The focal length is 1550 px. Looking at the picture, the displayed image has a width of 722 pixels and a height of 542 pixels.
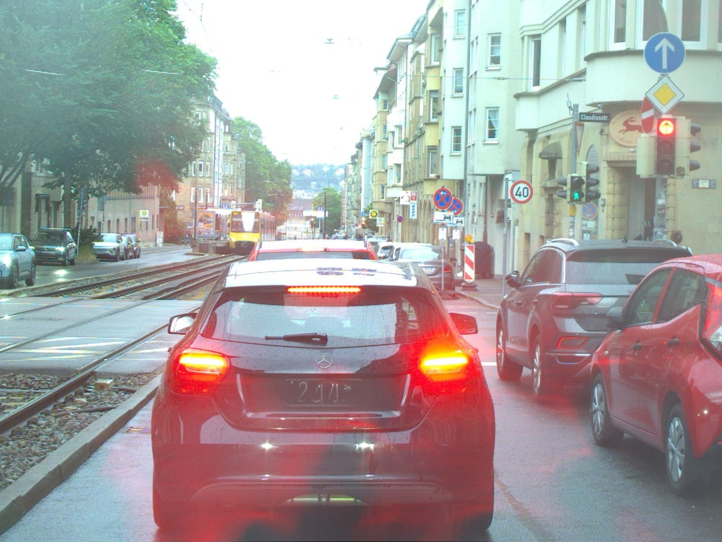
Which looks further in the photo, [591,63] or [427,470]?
[591,63]

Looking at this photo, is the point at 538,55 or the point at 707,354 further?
the point at 538,55

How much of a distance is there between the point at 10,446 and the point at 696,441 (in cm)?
530

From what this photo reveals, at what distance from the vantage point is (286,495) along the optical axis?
7.56 meters

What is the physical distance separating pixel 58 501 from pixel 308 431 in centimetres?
228

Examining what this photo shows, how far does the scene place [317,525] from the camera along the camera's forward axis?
8059 mm

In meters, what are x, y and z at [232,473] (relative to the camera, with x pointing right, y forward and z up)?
(-0.63, 7.54, -0.98)

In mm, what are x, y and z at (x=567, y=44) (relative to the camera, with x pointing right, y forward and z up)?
(6109, 45701, 6640)

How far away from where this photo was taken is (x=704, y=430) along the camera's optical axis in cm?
901

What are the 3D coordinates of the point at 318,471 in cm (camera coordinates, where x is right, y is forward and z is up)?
(-21, 756, -97)

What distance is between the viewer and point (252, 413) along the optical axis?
299 inches

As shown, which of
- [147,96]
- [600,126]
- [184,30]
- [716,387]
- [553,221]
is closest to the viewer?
[716,387]

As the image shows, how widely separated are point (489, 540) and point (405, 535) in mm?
503

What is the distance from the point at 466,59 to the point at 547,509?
213ft

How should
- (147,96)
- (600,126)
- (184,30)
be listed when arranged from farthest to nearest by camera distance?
(184,30), (147,96), (600,126)

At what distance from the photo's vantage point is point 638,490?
9.73 metres

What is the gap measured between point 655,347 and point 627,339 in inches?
41.8

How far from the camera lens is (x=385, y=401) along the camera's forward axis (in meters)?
7.56

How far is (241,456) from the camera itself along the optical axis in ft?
24.9

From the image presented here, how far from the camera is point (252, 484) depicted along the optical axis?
7.53 meters

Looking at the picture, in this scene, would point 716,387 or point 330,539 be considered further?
point 716,387

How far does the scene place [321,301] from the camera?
25.0ft

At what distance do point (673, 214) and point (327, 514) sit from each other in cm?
2732
